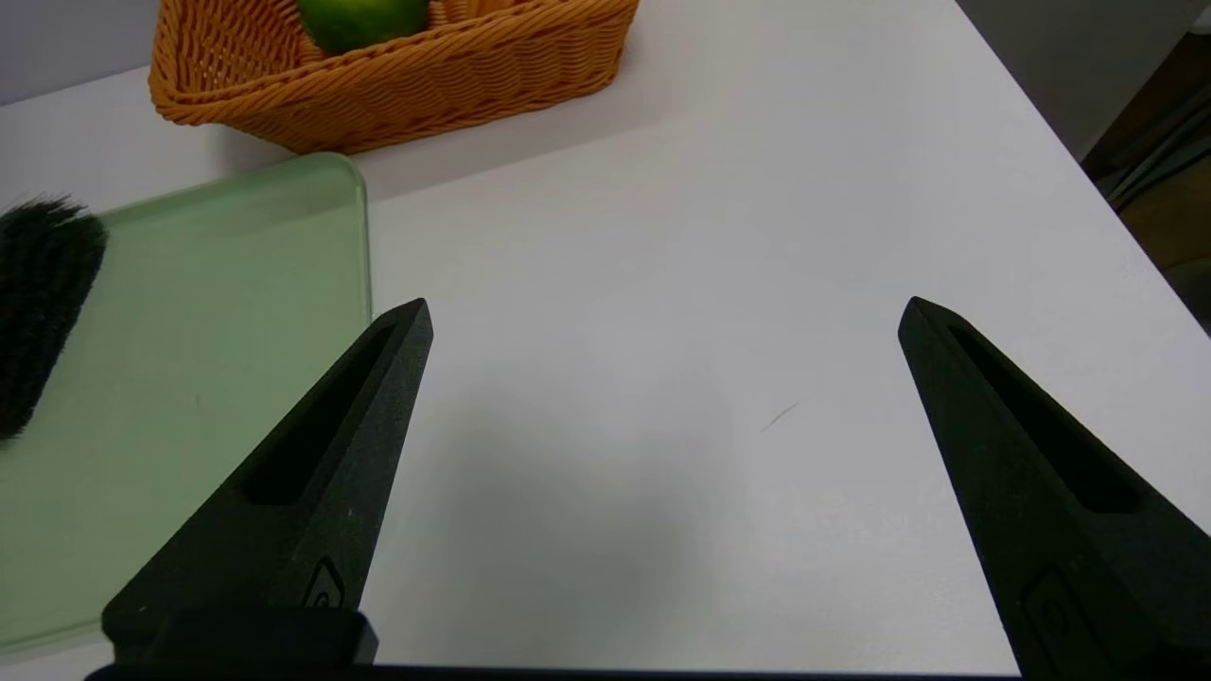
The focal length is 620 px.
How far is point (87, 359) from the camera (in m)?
0.367
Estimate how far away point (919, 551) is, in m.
0.263
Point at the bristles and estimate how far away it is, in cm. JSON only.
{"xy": [39, 304], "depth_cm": 36.3}
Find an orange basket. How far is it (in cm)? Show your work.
Pixel: (379, 85)
Opposite edges: (148, 77), (615, 77)
Apparent span = 615 − 148 = 467 px
Actual span ≈ 26.9 cm
Depth = focal length × actual span / apparent span = 620 × 26.9 / 467 = 35.7 cm
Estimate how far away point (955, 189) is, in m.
0.338
